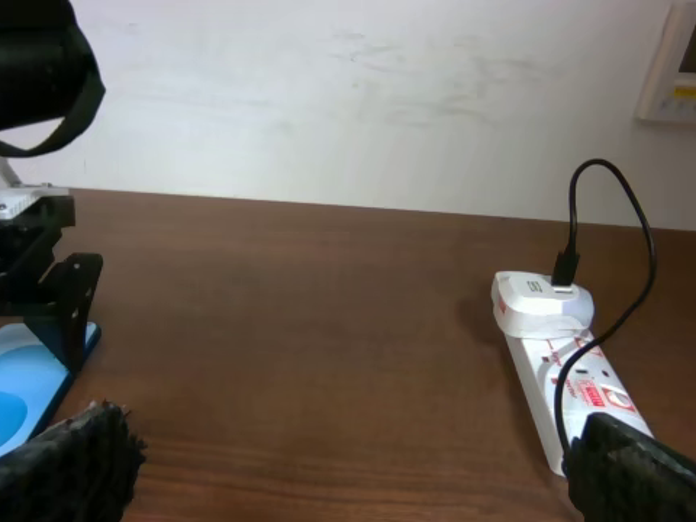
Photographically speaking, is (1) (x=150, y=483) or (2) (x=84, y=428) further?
(1) (x=150, y=483)

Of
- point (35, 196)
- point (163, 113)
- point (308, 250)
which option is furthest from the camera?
point (163, 113)

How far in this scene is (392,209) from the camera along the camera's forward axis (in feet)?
2.055

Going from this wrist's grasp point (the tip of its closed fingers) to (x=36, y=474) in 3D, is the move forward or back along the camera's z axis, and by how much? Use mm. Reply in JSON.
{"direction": "back", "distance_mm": 26}

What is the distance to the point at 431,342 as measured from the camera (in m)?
0.387

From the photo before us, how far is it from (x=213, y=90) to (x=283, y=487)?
0.460m

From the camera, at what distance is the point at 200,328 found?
1.268 ft

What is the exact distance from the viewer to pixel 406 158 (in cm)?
59.2

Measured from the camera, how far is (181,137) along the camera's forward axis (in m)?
0.591

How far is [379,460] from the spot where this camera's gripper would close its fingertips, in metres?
0.211

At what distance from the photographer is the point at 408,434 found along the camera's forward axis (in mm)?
304

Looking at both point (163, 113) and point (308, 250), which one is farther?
point (163, 113)

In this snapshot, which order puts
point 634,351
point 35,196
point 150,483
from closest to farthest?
point 150,483
point 35,196
point 634,351

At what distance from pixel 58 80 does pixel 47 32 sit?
2.4 cm

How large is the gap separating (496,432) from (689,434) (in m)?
0.136

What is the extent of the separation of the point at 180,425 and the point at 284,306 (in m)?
0.145

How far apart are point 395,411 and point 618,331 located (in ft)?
0.767

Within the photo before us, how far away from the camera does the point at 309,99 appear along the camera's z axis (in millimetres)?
562

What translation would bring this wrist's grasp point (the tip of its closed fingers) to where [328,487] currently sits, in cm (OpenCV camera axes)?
(-1.3, 9.5, 17.3)

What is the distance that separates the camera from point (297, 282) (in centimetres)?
45.7

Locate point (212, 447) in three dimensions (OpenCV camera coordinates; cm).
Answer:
(-8.2, 11.3, 28.7)

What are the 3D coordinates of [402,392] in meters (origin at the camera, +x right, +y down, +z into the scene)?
(0.039, 0.094, 0.336)

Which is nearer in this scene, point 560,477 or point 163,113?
point 560,477

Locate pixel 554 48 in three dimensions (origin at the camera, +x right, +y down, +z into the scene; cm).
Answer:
(23.4, -24.0, 52.4)

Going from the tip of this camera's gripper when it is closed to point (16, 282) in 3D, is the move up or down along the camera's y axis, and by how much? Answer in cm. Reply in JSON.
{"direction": "up", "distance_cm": 2.3}

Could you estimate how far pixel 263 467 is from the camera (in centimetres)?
27.7

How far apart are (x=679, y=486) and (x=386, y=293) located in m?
0.384
